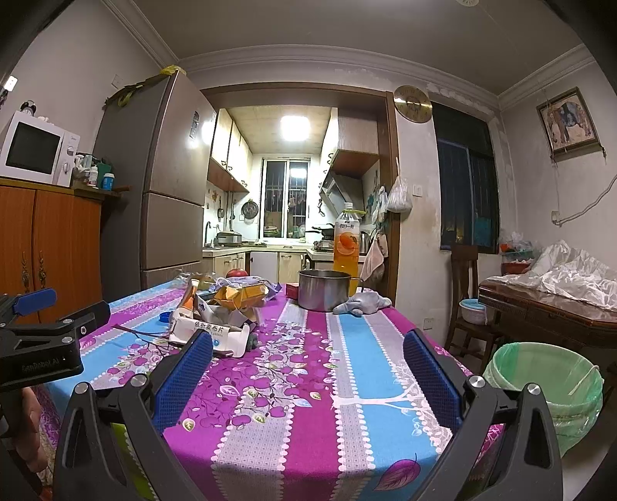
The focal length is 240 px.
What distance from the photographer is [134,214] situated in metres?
0.828

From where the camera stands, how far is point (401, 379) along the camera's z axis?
0.253 metres

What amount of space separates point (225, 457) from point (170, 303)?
0.484 meters

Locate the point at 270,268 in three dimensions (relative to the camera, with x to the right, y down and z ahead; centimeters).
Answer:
(-51.9, 6.0, 327.4)

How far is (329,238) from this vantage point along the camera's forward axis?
2.572 meters

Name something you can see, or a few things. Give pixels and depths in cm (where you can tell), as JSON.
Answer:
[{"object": "orange drink bottle", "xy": [347, 243], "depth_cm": 72.9}, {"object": "white medicine box", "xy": [214, 332]}, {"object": "green bag", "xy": [544, 382]}, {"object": "grey rag", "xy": [361, 301], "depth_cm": 53.7}, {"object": "steel pot", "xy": [324, 295], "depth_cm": 55.8}, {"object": "chair", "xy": [463, 293], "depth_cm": 150.9}]

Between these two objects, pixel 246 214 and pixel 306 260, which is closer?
pixel 306 260

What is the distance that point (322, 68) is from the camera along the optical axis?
1.425m

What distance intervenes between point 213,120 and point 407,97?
58.52 inches

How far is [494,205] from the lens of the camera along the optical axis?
67.09 inches

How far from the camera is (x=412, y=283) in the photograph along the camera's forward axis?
1594 mm

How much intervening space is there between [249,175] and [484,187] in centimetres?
321.4

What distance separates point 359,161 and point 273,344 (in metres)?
2.035

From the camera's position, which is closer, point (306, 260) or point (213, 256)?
point (213, 256)

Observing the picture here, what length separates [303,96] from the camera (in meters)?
1.563

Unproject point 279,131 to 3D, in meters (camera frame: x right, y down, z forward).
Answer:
(-0.377, -1.748, 2.776)

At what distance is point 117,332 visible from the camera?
0.302 m
